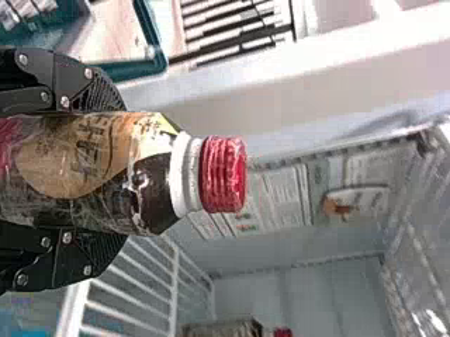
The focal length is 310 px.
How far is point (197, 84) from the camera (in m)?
0.24
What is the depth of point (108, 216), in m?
0.12
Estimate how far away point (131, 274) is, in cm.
29.4
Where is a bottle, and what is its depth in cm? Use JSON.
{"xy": [104, 172], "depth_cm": 11.9}
